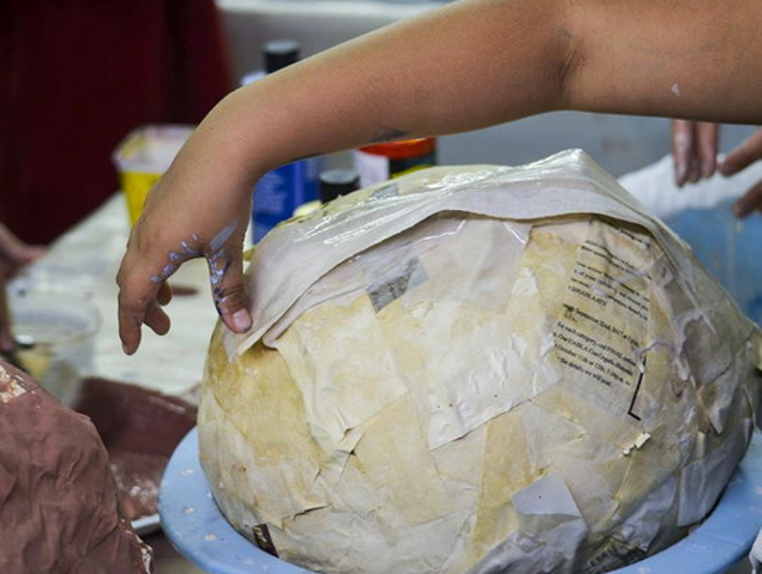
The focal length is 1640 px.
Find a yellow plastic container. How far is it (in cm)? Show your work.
Position in the image: (147, 161)
Endpoints: (130, 223), (167, 126)
Span in the image = sqrt((167 - 130)^2 + (223 - 126)^2) = 104 px
Physical span: about 11.1 cm
Depth = focal length * physical span / span in the image = 1640 * 11.1 / 104 = 175.0 cm
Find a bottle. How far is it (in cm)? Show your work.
Position in the image: (288, 175)
Endpoints: (280, 222), (285, 40)
Span in the image = sqrt((285 - 280)^2 + (222 - 40)^2) = 182 px
Physical span: about 17.8 cm
Depth = focal length * physical span / span in the image = 1640 * 17.8 / 182 = 160.4 cm
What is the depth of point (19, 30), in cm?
220.2
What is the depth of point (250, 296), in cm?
110.9
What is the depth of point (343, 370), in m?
1.04
